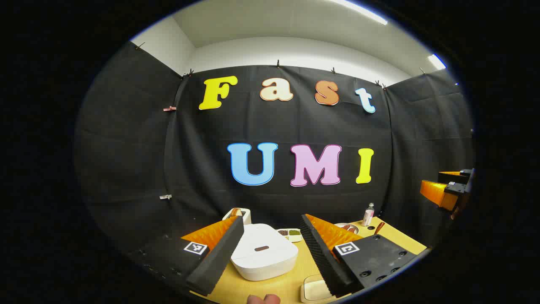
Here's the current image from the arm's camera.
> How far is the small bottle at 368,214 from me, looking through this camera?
It's 24.7 in away.
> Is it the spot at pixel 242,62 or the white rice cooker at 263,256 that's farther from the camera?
Farther: the spot at pixel 242,62
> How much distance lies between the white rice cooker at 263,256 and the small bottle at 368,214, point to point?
It comes to 28.7 in.
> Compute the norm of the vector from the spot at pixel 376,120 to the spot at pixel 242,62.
Roughly 49.2 in in a straight line.
